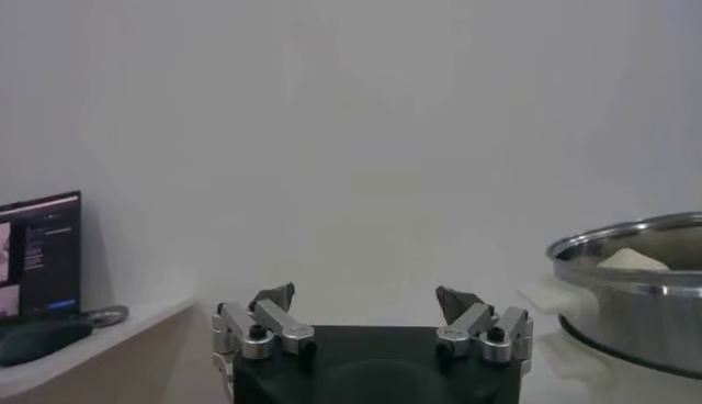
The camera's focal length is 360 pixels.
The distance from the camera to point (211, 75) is 693 millimeters.
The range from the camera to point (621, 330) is 274 millimeters.
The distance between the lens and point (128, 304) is 716 millimeters.
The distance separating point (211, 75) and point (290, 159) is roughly 227 millimeters.
